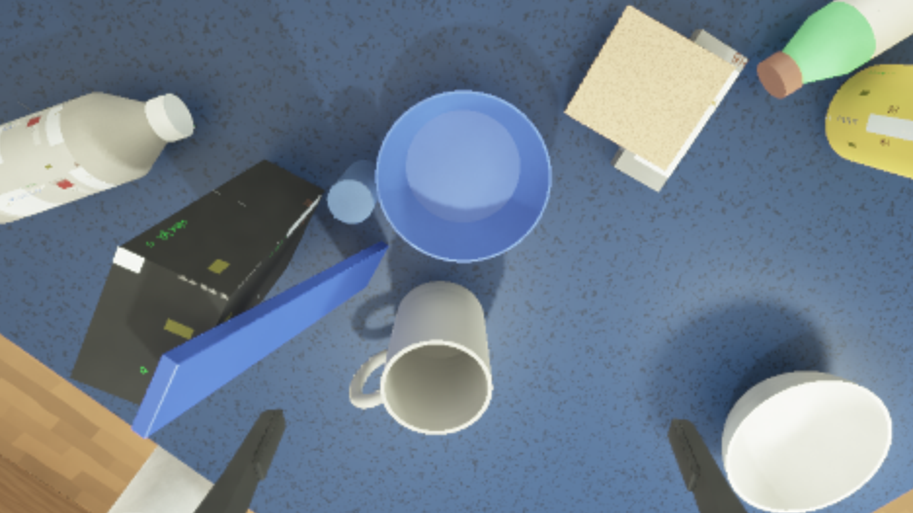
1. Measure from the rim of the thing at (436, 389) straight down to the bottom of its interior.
around 4 inches
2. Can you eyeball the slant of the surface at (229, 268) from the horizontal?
around 90 degrees
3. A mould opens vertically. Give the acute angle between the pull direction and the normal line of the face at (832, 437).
around 47 degrees
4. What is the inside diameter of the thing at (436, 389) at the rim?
around 3 inches
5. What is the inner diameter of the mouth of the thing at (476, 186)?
around 5 inches
